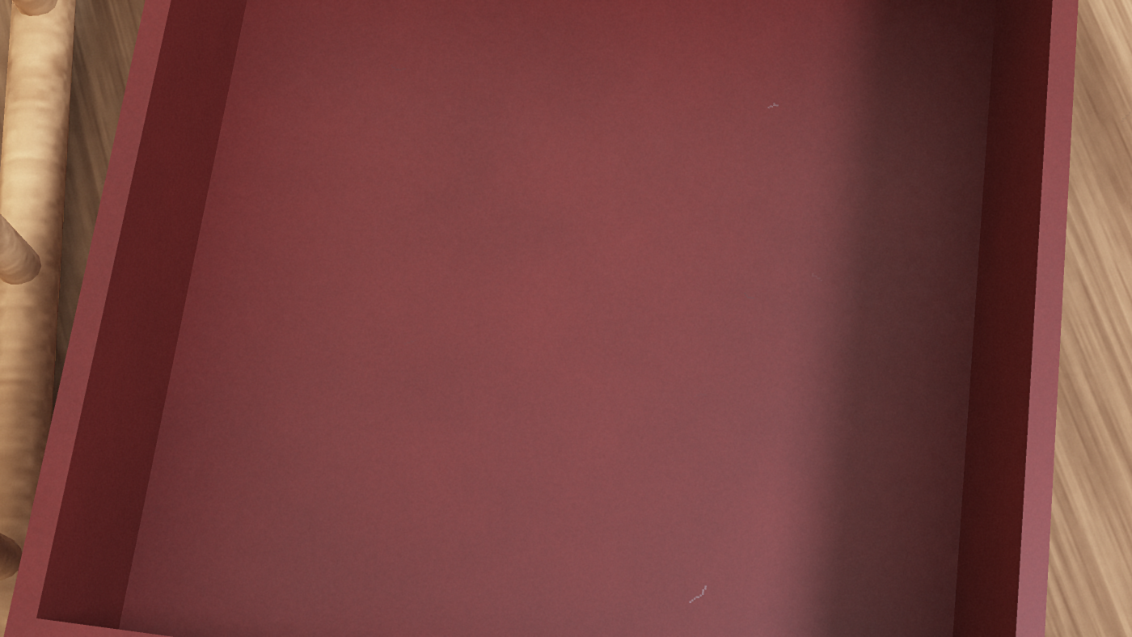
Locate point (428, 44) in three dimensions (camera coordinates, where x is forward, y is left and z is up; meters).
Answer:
(0.316, 0.025, 0.050)

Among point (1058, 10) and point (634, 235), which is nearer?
point (1058, 10)

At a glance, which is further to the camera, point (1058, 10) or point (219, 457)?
point (219, 457)

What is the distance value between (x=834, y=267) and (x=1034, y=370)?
57 millimetres

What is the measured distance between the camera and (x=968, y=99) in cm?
31.3

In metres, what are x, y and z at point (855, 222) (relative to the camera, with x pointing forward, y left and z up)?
(0.306, -0.051, 0.017)

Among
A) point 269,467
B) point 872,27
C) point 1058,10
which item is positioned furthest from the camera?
point 872,27

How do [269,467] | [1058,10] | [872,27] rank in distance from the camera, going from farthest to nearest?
1. [872,27]
2. [269,467]
3. [1058,10]

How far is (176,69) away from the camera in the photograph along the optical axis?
0.279 meters

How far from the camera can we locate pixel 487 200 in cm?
30.7

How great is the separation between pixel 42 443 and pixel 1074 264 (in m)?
0.182

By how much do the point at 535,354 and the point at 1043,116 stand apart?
0.306ft

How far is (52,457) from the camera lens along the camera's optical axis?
0.250 meters

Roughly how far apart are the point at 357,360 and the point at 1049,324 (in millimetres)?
116

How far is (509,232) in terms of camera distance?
1.003ft

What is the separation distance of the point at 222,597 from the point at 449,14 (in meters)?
0.113

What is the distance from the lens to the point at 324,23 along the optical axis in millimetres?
317

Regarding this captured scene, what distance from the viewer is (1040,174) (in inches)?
10.38

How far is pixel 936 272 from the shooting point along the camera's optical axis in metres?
0.303

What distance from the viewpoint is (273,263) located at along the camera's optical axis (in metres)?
0.304

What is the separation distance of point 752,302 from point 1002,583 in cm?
7.1

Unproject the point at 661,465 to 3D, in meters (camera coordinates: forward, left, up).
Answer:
(0.294, -0.016, -0.025)
